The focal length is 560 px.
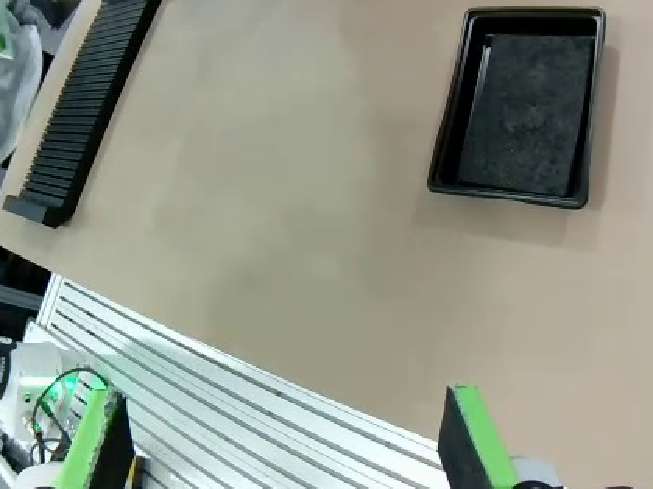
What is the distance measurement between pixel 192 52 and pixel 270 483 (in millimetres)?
613

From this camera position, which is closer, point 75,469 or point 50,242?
point 75,469

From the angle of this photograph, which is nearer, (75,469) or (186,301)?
(75,469)

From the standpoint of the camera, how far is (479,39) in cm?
49.8

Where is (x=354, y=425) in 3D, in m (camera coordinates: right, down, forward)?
(0.036, 0.215, 0.641)

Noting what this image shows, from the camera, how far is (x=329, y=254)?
54.9 centimetres

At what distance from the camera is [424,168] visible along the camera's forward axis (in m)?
0.517

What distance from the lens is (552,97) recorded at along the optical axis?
453 millimetres

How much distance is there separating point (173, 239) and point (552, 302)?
1.488ft

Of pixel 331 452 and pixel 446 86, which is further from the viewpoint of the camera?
pixel 331 452

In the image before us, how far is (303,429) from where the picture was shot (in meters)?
0.673

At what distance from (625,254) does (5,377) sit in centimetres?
95.2

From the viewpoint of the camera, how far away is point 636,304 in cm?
38.5

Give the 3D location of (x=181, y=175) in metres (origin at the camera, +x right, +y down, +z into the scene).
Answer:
(-0.186, -0.090, 0.703)

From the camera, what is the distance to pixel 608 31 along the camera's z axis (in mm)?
448

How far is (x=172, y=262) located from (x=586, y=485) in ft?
1.691

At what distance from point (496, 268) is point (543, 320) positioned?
0.060m

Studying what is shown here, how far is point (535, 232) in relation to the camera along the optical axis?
1.459 ft

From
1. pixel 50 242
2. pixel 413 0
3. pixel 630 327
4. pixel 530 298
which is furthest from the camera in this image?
pixel 50 242

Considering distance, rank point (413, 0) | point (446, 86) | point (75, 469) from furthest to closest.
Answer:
point (413, 0), point (446, 86), point (75, 469)

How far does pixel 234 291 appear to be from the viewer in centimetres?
60.1

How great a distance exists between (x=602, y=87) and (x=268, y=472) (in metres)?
0.585

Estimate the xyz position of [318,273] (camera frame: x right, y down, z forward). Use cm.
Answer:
(-0.7, 2.8, 54.9)
